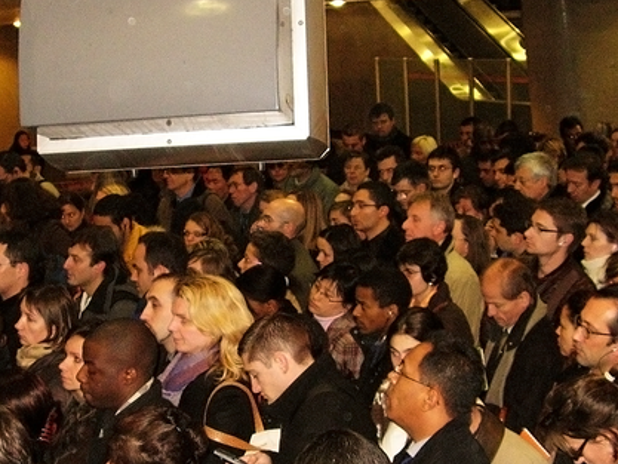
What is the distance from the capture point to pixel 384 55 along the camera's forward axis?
77.6ft

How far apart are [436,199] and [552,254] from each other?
93cm

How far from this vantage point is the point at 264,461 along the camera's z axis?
398cm

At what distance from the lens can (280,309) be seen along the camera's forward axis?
18.8 feet

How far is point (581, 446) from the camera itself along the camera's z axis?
3846 mm

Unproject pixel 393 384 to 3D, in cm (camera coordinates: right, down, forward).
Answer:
(26, 46, 386)

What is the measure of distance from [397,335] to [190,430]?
4.28 ft

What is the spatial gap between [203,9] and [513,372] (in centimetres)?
317

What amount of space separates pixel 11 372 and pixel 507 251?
397cm

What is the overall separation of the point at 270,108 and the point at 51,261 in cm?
603

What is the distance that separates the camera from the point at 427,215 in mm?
6980

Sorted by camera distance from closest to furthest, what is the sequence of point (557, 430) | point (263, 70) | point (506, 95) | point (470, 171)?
1. point (263, 70)
2. point (557, 430)
3. point (470, 171)
4. point (506, 95)

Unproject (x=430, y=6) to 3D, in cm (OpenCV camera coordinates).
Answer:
(229, -425, 2440)

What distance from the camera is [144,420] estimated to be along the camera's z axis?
3.49m

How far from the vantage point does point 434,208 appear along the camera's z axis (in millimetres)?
7001

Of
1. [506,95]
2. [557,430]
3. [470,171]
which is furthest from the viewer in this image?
[506,95]

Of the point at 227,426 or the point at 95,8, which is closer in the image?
the point at 95,8

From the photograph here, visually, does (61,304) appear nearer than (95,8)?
No

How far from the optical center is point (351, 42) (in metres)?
23.3

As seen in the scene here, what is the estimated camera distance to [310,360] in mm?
4248

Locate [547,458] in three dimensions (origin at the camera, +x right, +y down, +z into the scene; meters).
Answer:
(0.76, 0.72, 4.04)

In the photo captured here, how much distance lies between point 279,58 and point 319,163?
981cm

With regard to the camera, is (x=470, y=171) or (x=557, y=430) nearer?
(x=557, y=430)
